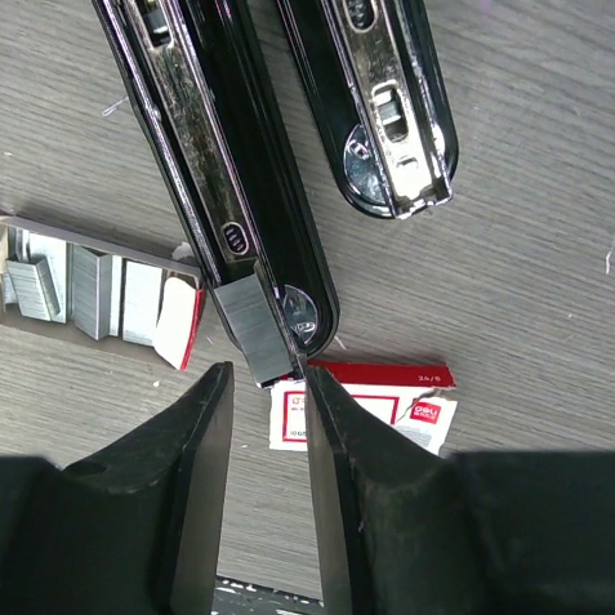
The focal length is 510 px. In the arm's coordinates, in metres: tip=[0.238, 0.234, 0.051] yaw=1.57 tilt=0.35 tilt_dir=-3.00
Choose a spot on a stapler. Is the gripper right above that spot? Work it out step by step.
Stapler: at (188, 57)
Going straight down, the gripper lands at: (269, 367)
Gap right in the image ≈ -0.017 m
Gap up in the image ≈ 0.084 m
Image right, in the arm's axes = (cos(yaw), sin(yaw)) = (cos(1.57), sin(1.57)) = (0.001, 1.000)
Image up, in the arm's axes = (-sin(yaw), cos(yaw)) = (-1.000, 0.001)
Move = gap right × image right + gap up × image up = -0.017 × (0.001, 1.000) + 0.084 × (-1.000, 0.001) = (-0.084, -0.017) m
New position = tip + move = (0.238, 0.234) + (-0.084, -0.017) = (0.154, 0.217) m
Length of the move = √((-0.084)² + (-0.017)²) = 0.086 m
Lined up (within 0.02 m)? 0.086 ≥ 0.02, so no
